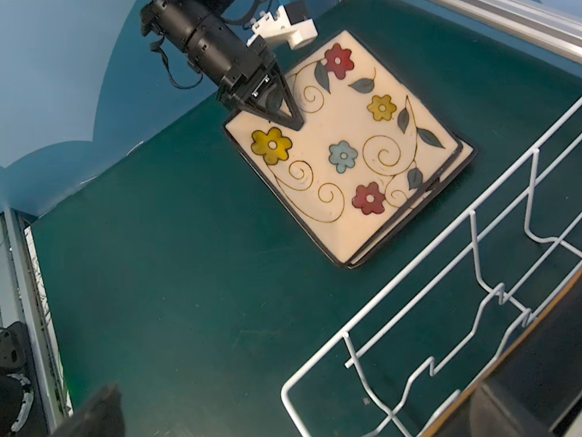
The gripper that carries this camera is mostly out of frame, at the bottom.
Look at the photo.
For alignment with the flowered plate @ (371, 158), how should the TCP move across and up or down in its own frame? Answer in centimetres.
right: 10.6, then down: 10.2
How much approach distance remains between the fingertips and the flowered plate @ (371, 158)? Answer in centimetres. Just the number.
36.7
